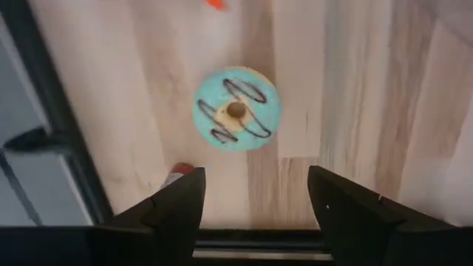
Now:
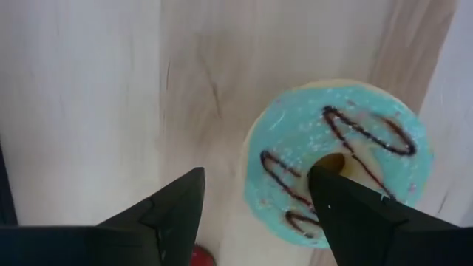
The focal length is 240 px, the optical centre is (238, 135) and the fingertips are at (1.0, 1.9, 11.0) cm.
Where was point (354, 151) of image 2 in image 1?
[242, 101]
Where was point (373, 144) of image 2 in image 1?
[247, 97]
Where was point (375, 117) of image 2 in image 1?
[245, 84]
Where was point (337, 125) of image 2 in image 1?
[230, 87]
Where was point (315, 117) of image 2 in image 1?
[220, 84]
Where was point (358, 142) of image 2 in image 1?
[242, 96]
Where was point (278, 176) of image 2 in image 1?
[206, 111]
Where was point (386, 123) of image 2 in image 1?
[251, 87]
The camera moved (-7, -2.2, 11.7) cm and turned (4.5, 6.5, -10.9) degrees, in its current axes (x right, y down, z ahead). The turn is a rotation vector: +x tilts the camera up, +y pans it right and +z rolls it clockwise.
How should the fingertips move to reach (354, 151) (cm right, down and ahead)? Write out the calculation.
Match in image 1: (242, 101)
Lens distortion: small
With the camera's turn undone = (242, 101) rotated by (-4.5, -6.5, 10.9) degrees = (219, 119)
Shift in x = 219 - 354 = -135 px
Pixels from centre = 219 - 238 = -19 px
Depth = (focal length * move right - pixels from centre * move ahead) / shift = (240 * (-7) - (-19) * 11.7) / (-135) = (-1680 - (-222.3)) / (-135) = -1457.7 / (-135) = 10.8 cm
Right of the camera = (x - centre x) * depth / focal length = (354 - 238) * 10.8 / 240 = 5.2 cm
Down from the camera = (y - centre y) * depth / focal length = (151 - 135) * 10.8 / 240 = 0.7 cm
From the fingertips = (right, down, depth) - fingertips = (5.2, 0.7, 10.8) - (1.0, 1.9, 11.0) = (4.2, -1.2, -0.2) cm
Would the fingertips close on that exact spot? maybe
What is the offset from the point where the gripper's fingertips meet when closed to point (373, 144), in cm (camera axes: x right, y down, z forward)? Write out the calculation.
Match in image 1: (247, 97)
Lens distortion: small
With the camera's turn undone = (247, 97) rotated by (-4.5, -6.5, 10.9) degrees = (225, 116)
Shift in x = 225 - 373 = -148 px
Pixels from centre = 225 - 238 = -13 px
Depth = (focal length * move right - pixels from centre * move ahead) / shift = (240 * (-7) - (-13) * 11.7) / (-148) = (-1680 - (-152.1)) / (-148) = -1527.9 / (-148) = 10.3 cm
Right of the camera = (x - centre x) * depth / focal length = (373 - 238) * 10.3 / 240 = 5.8 cm
Down from the camera = (y - centre y) * depth / focal length = (144 - 135) * 10.3 / 240 = 0.4 cm
From the fingertips = (right, down, depth) - fingertips = (5.8, 0.4, 10.3) - (1.0, 1.9, 11.0) = (4.8, -1.5, -0.7) cm
Would the fingertips close on that exact spot? maybe
